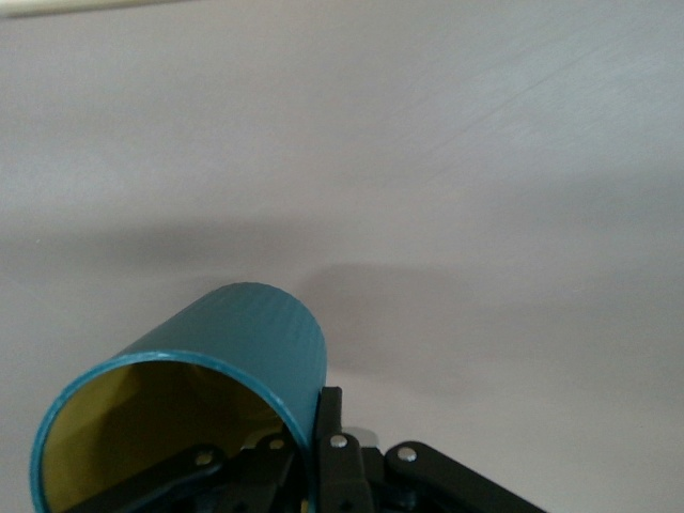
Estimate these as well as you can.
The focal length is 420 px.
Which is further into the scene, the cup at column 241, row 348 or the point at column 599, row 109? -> The point at column 599, row 109
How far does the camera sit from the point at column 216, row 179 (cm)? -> Approximately 27.0 cm
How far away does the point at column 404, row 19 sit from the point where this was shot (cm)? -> Approximately 24.1 cm
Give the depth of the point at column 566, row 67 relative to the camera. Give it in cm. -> Approximately 23.8 cm
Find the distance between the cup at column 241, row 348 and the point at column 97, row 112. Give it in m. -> Approximately 0.228 m
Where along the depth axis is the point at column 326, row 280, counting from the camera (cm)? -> Approximately 27.8 cm
